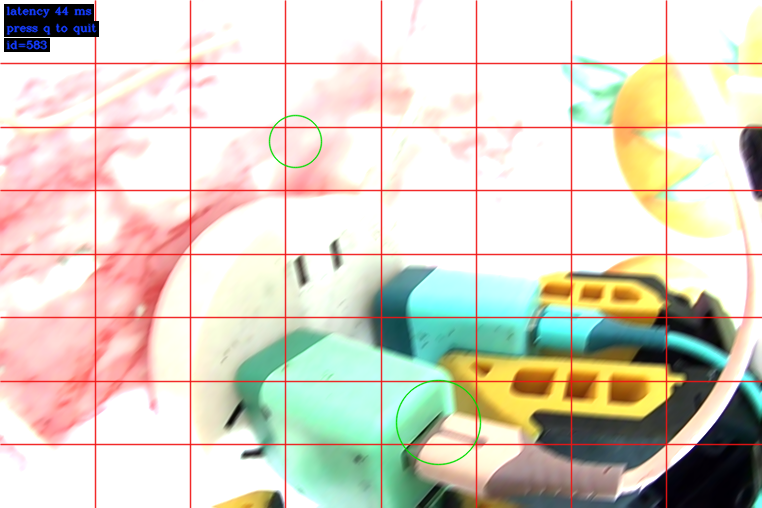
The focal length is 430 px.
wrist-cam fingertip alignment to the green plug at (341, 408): 0.2 centimeters right and 3.1 centimeters up
